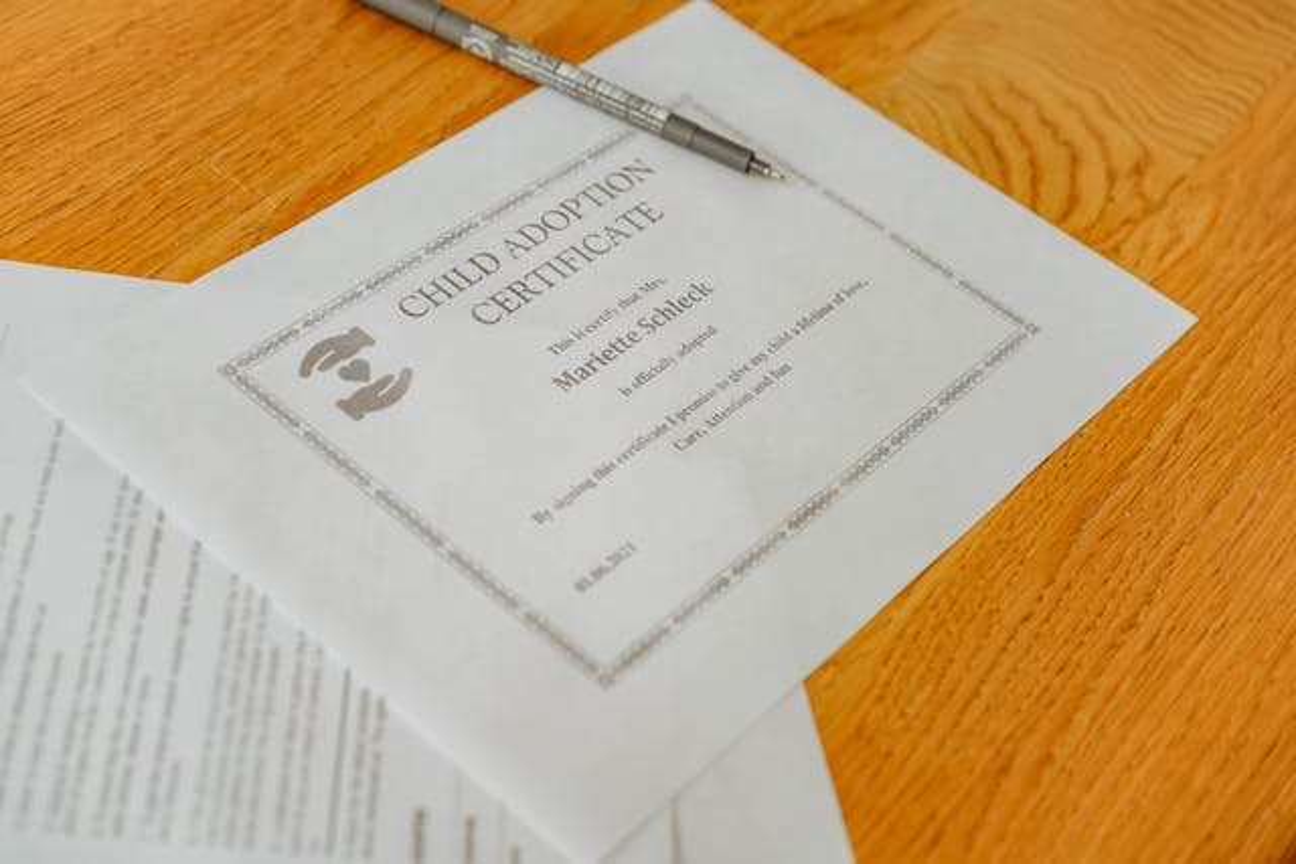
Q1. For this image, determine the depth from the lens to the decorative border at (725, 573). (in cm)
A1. 57.6

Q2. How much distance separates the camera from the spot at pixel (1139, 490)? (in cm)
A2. 60.8

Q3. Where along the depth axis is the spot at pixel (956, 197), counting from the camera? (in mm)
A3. 673

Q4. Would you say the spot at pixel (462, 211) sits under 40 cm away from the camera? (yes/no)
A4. No.

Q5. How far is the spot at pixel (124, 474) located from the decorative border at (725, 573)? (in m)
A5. 0.185

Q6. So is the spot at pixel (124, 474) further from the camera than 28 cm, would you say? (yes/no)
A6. Yes.

